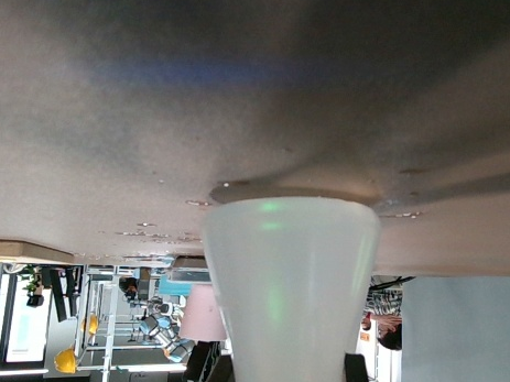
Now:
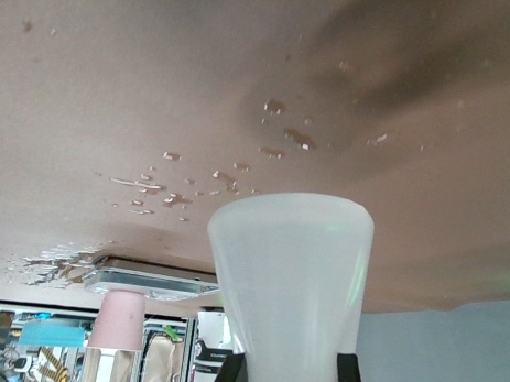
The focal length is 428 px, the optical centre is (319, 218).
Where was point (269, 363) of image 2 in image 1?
moved
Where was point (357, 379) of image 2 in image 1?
on the gripper
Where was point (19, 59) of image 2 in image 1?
out of view
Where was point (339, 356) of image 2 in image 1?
on the gripper
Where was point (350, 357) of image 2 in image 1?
on the gripper
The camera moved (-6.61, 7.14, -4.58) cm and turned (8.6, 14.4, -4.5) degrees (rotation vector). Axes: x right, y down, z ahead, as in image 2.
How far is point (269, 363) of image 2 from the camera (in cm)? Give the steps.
Same point in image 1: it moved, so can't triangulate
Depth ~ 14.3 cm
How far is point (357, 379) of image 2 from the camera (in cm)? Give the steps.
Same point in image 1: it moves with the camera, so can't triangulate
Depth ~ 13.7 cm
